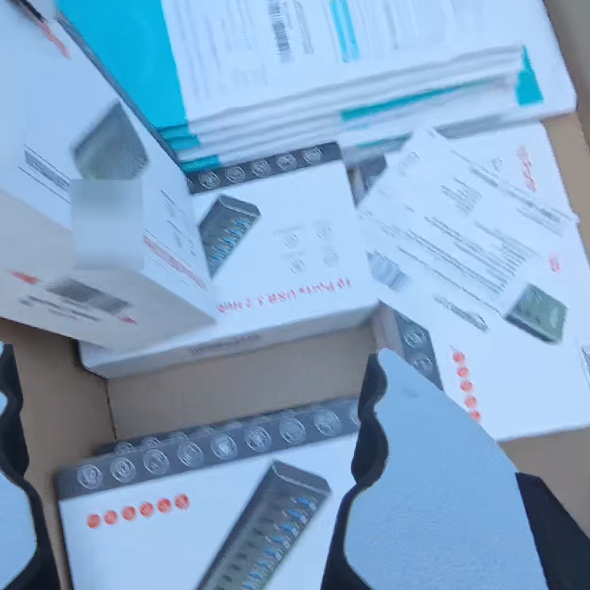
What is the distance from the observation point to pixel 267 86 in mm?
300

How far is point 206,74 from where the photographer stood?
0.970 feet

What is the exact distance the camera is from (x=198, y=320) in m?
0.271

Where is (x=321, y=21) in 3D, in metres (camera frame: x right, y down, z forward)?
(0.007, -0.137, 0.310)

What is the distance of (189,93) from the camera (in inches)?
11.54

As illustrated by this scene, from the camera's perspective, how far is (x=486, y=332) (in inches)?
12.28

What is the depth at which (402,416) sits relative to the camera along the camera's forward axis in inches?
4.05

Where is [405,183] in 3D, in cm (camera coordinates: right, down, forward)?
(5.8, -5.9, 33.8)

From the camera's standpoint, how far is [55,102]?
0.534ft

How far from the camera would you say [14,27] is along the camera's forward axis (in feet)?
0.506

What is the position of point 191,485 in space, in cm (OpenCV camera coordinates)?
(-4.8, 8.7, 22.1)

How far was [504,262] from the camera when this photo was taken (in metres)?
0.326
